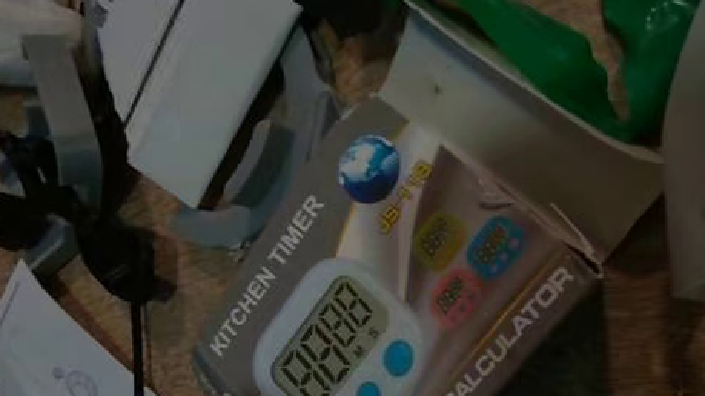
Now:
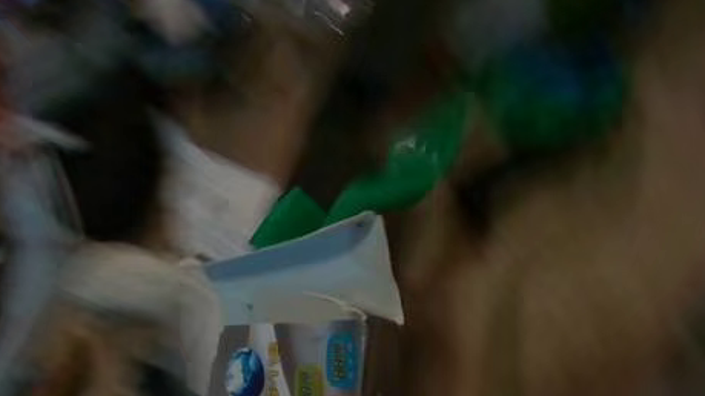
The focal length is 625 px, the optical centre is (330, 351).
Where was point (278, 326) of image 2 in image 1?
moved
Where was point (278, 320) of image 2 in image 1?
moved
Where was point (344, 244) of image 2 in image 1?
moved
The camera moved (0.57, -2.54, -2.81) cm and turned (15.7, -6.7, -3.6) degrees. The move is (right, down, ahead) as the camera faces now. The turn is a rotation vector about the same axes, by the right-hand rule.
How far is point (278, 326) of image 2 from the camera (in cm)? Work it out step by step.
In image 1: it moved, so can't triangulate
Depth by eye ≈ 13.7 cm
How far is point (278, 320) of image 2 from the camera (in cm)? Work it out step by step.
In image 1: it moved, so can't triangulate
Depth by eye ≈ 13.8 cm
